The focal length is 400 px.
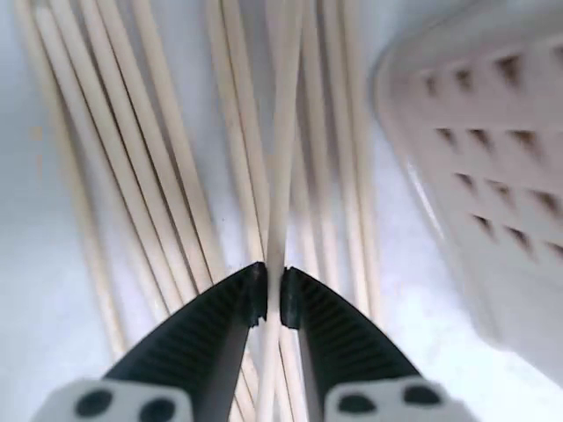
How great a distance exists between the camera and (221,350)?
92 mm

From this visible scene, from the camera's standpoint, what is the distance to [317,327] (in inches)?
3.95

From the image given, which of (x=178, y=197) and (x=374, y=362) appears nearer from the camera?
(x=374, y=362)

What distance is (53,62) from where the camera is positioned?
133 mm

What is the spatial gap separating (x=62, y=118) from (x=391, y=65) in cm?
12.0

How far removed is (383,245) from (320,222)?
0.032 m

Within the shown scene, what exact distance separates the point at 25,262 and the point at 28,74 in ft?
0.218

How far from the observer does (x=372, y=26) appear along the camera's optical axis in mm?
151

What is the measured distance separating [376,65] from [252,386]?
0.137 meters

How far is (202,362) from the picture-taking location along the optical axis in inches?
3.42

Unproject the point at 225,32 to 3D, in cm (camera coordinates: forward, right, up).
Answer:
(14.2, -1.8, 6.1)

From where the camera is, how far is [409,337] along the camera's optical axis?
188 millimetres

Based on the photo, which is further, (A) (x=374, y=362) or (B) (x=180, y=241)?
(B) (x=180, y=241)

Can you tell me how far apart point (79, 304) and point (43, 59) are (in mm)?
89

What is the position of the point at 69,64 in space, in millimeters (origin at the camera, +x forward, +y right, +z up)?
(134, -69, 47)

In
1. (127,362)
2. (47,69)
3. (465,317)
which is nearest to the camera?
(127,362)

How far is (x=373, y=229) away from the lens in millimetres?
170

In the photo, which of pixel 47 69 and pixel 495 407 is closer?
pixel 47 69

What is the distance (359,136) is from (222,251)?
0.233 feet

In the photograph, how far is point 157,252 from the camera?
0.155 m

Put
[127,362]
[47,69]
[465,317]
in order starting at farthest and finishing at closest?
[465,317]
[47,69]
[127,362]

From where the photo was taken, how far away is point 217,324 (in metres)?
0.100

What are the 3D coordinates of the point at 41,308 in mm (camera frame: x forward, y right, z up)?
(151, -88, -39)
